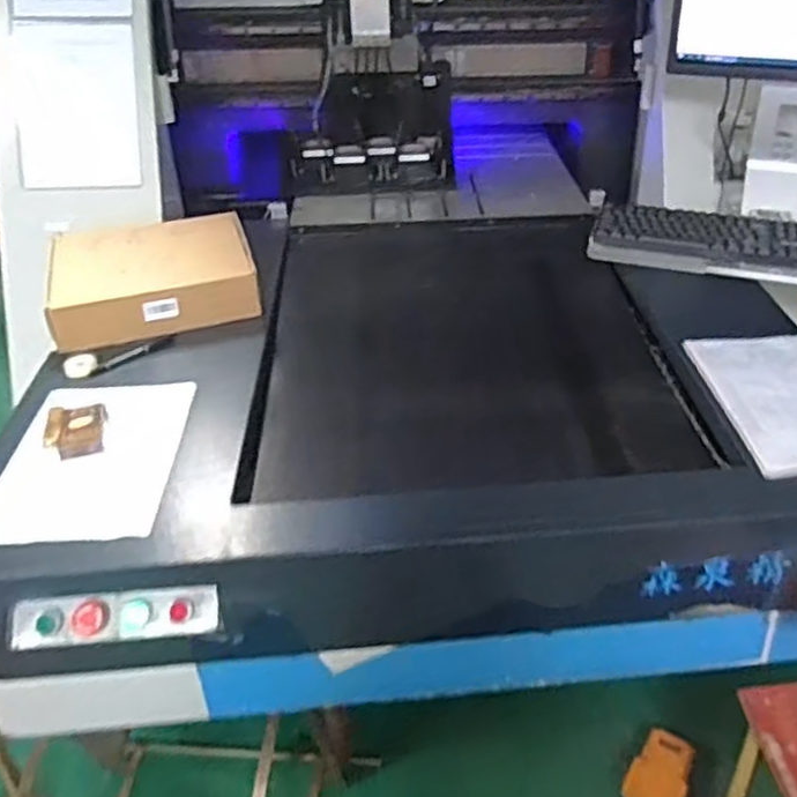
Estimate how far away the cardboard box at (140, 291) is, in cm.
137.8
